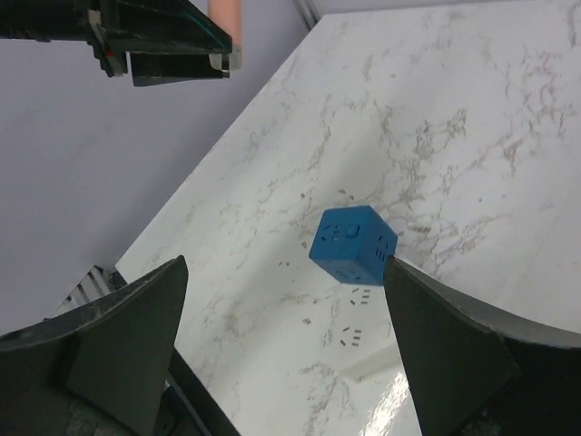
For this image, determine the depth of the blue cube at 353,242. In centimeters, please.
32.6
Taking depth into account, what's the distance between the blue cube at 353,242 and point 566,342? In centimeters, please.
26.2
Give me the range from the camera to point 204,141. In centimeters, please.
77.1
